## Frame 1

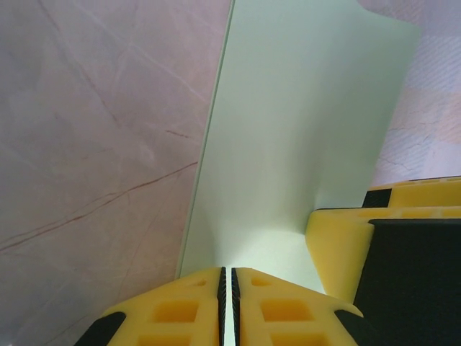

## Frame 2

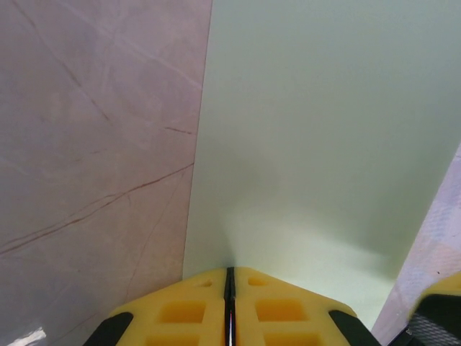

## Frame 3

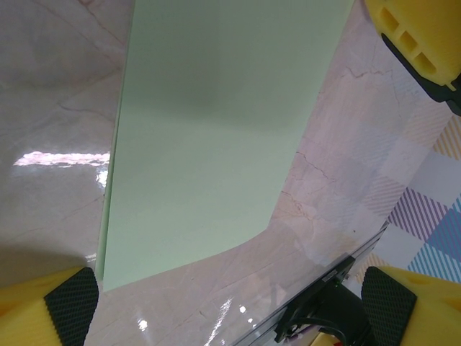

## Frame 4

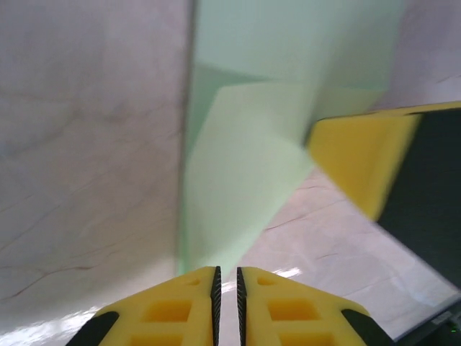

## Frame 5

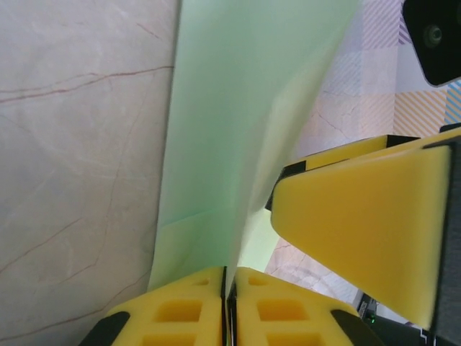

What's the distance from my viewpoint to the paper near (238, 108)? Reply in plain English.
Around 0.098 m.

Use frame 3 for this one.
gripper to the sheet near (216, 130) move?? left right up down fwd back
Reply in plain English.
0.004 m left, 0.041 m up and 0.031 m forward, relative to the hand.

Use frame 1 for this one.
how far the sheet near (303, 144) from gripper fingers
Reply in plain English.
About 0.055 m straight-line.

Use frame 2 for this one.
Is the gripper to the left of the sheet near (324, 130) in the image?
Yes.

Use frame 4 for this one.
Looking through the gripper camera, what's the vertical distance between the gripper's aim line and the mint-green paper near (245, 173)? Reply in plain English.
Jog 0.026 m up.

